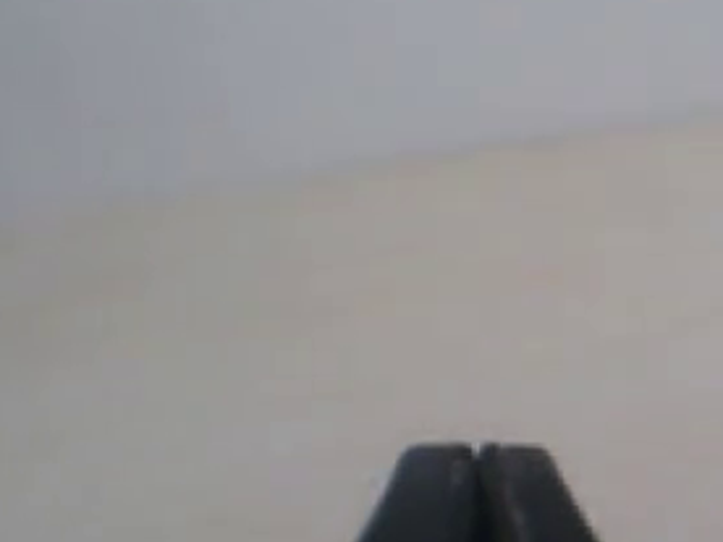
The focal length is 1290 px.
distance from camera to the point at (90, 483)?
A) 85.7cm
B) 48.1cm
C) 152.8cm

B

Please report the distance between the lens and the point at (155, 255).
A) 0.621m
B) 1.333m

A

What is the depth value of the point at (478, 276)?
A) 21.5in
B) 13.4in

A

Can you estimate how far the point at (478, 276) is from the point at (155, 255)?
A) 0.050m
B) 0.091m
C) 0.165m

C

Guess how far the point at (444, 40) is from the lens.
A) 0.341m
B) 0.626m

B

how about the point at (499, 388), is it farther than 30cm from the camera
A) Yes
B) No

A

